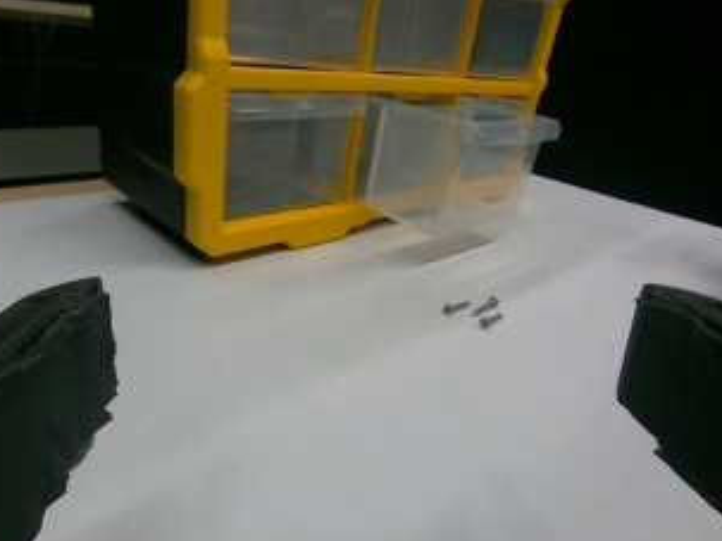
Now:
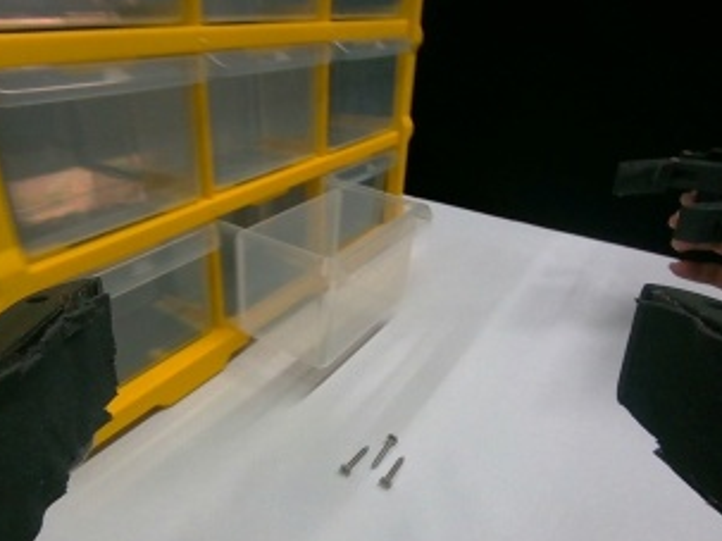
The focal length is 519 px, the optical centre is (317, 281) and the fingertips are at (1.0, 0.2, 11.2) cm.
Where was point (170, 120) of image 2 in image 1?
[340, 11]
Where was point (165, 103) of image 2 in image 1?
out of view
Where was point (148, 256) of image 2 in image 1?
[310, 98]
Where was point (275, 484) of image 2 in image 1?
[382, 306]
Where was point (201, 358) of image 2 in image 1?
[326, 216]
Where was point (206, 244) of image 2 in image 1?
[355, 108]
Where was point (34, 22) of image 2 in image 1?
out of view
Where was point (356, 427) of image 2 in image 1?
[460, 290]
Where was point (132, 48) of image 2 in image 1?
out of view
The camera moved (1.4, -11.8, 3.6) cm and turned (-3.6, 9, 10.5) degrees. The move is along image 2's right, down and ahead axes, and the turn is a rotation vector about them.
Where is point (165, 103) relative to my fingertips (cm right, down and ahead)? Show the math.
Match in image 1: out of view, so can't triangulate
Depth: about 27.5 cm
Right of the camera = (x - centre x) * depth / focal length = (165 - 317) * 27.5 / 519 = -8.1 cm
Down from the camera = (y - centre y) * depth / focal length = (103 - 281) * 27.5 / 519 = -9.4 cm
From the fingertips = (right, down, depth) - fingertips = (-8.1, -9.4, 27.5) - (1.0, 0.2, 11.2) = (-9.1, -9.6, 16.3) cm
Between the fingers? no
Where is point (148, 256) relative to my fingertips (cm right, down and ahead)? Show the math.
Match in image 1: (310, 98)
Lens distortion: small
With the camera's turn undone = (310, 98) rotated by (3.6, -9, -10.5) degrees = (189, 69)
Parallax in y = 69 - 256 = -187 px
Pixels from centre = 69 - 281 = -212 px
Depth = (focal length * move down - pixels from centre * move ahead) / parallax = (519 * (-11.8) - (-212) * 3.6) / (-187) = (-6124.2 - (-763.2)) / (-187) = -5361 / (-187) = 28.7 cm
Right of the camera = (x - centre x) * depth / focal length = (148 - 317) * 28.7 / 519 = -9.3 cm
Down from the camera = (y - centre y) * depth / focal length = (256 - 281) * 28.7 / 519 = -1.4 cm
From the fingertips = (right, down, depth) - fingertips = (-9.3, -1.4, 28.7) - (1.0, 0.2, 11.2) = (-10.3, -1.6, 17.5) cm
Between the fingers? no
